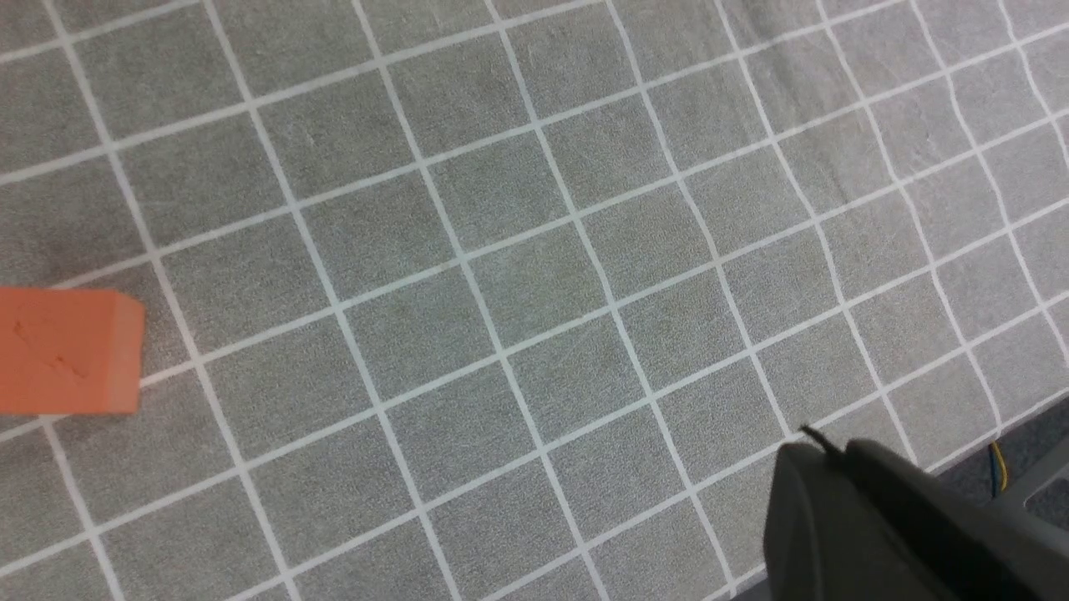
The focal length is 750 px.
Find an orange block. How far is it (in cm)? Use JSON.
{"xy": [63, 351], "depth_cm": 21.3}
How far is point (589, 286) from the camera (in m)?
0.297
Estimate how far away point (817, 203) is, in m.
0.330
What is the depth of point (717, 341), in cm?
30.8
